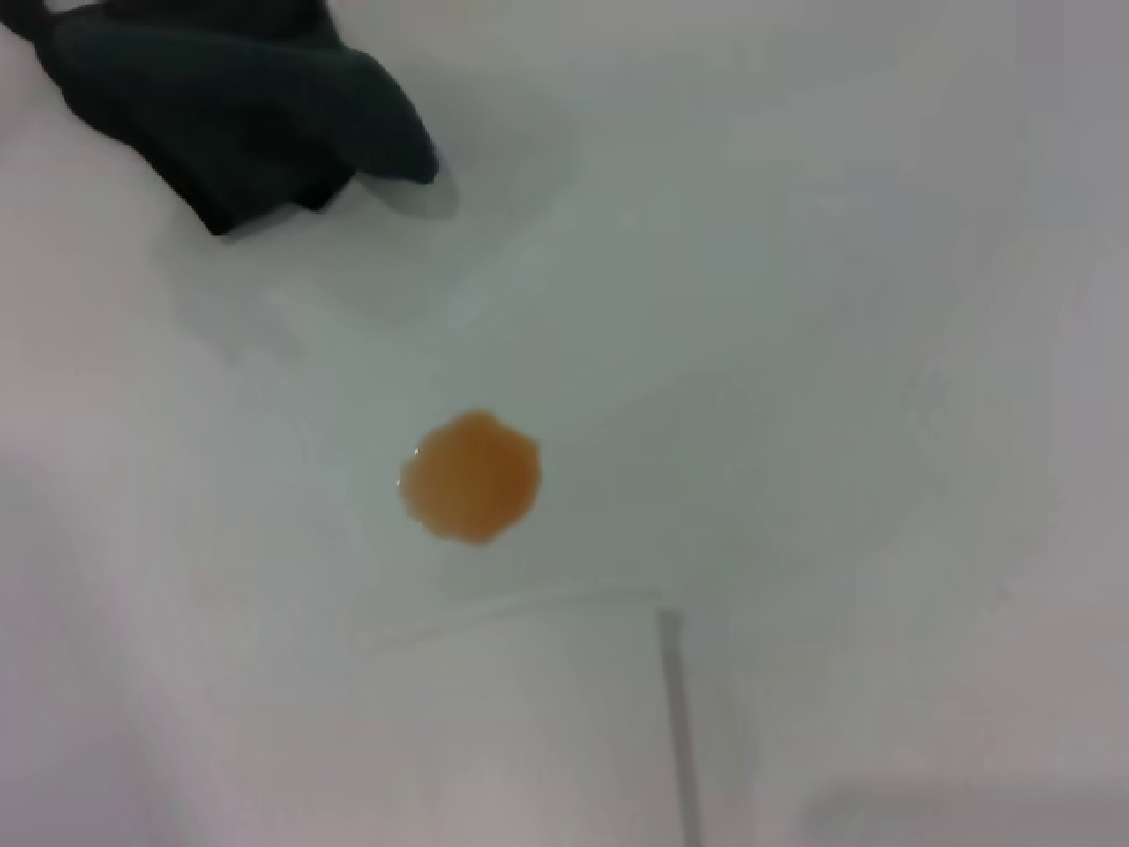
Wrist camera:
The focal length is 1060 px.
Input: Teleop here, how wide is the stain at pixel (471, 479) so I can set the jaws?
A. 3.8 cm
B. 26.0 cm
C. 7.2 cm
D. 13.7 cm
Output: A.
Input: Could you tell me how far apart the stain at pixel (471, 479) and the rag at pixel (231, 97) really are?
A. 13.8 cm
B. 28.5 cm
C. 58.8 cm
Output: A.
